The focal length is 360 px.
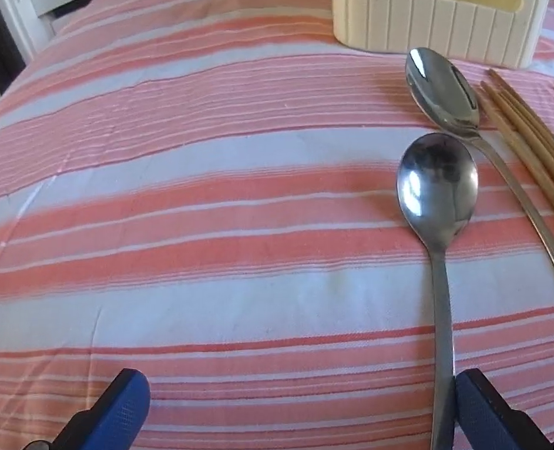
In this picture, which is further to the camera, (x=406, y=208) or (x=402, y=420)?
(x=406, y=208)

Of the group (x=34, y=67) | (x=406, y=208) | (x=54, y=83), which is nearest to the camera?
(x=406, y=208)

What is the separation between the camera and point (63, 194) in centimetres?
17.6

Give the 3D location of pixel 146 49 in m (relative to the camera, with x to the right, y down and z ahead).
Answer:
(-0.112, -0.152, 0.272)

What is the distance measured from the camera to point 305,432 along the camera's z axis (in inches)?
3.82

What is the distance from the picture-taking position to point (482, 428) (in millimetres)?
76

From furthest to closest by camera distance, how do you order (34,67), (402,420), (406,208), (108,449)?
(34,67)
(406,208)
(402,420)
(108,449)

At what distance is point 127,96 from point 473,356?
0.817 feet

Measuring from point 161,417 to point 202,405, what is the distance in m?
0.01

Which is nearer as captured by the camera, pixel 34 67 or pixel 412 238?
pixel 412 238

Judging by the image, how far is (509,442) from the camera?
0.06 meters

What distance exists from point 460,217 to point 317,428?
9.3 centimetres

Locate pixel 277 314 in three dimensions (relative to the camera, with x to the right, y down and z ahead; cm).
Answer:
(0.0, 3.1, 12.3)

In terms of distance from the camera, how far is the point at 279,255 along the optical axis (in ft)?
0.45

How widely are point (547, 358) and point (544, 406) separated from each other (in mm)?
19

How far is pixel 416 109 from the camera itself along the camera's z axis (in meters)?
0.18

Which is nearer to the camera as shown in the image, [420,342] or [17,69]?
[420,342]

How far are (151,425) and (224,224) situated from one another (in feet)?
0.27

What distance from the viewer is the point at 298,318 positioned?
121 millimetres

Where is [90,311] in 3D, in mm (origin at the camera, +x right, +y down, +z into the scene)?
(-76, 33, 130)

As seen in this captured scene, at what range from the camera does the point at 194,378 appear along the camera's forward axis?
11.1cm

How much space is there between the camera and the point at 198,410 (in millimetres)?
104

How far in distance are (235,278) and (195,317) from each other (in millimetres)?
21
